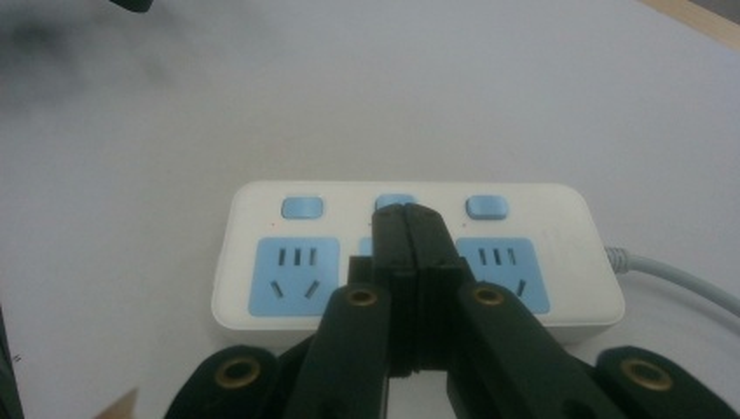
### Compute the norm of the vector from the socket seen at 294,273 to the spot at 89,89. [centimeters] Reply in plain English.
That's roughly 20.6 cm.

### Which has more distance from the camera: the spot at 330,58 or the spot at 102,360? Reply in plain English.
The spot at 330,58 is deeper.

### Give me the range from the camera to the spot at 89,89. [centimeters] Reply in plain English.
Close to 24.6 cm.

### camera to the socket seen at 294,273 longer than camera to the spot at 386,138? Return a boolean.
false

